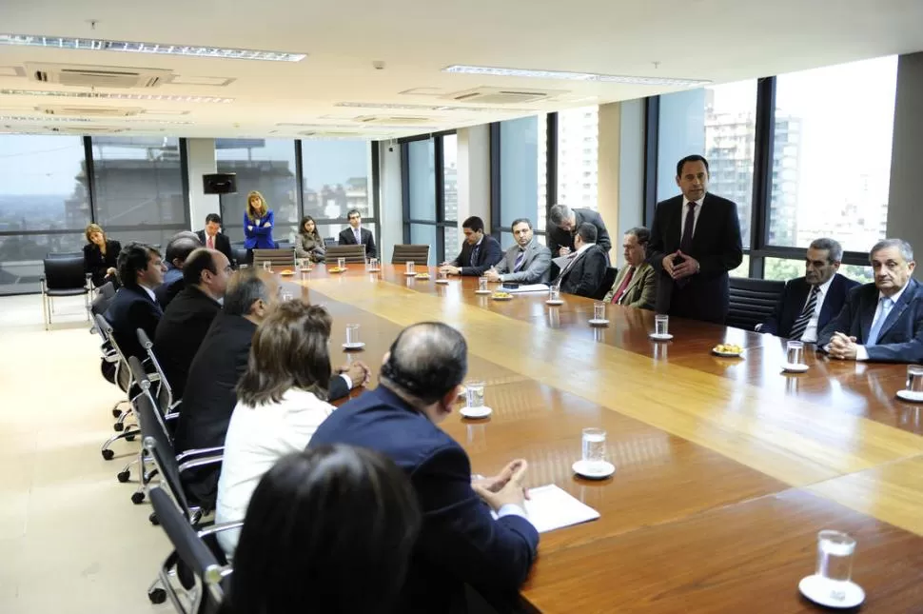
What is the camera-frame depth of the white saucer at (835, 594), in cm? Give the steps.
Edges: (798, 587), (865, 598)
Real size parallel to the image plane ~ 13.2 cm
Size in pixels = sqrt((865 - 798)**2 + (598 - 587)**2) = 68 px
Focal length ~ 750 px
Distance = focal length * real size / size in pixels = 750 * 13.2 / 68 = 145.6 cm
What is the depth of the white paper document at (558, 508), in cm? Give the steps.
Edges: (533, 525), (596, 510)
Real size parallel to the image plane ~ 16.3 cm
Size in pixels = sqrt((596 - 533)**2 + (525 - 510)**2) = 65 px
Distance = focal length * real size / size in pixels = 750 * 16.3 / 65 = 188.1 cm
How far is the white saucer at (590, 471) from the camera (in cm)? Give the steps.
Edges: (571, 469), (615, 470)
Real size parallel to the image plane ~ 12.5 cm
Size in pixels = sqrt((615 - 571)**2 + (470 - 469)**2) = 44 px
Distance = focal length * real size / size in pixels = 750 * 12.5 / 44 = 213.1 cm
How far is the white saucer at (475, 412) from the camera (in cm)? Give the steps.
Edges: (459, 411), (492, 412)
Real size parallel to the image plane ~ 11.8 cm
Size in pixels = sqrt((492 - 459)**2 + (412 - 411)**2) = 33 px
Distance = focal length * real size / size in pixels = 750 * 11.8 / 33 = 268.2 cm
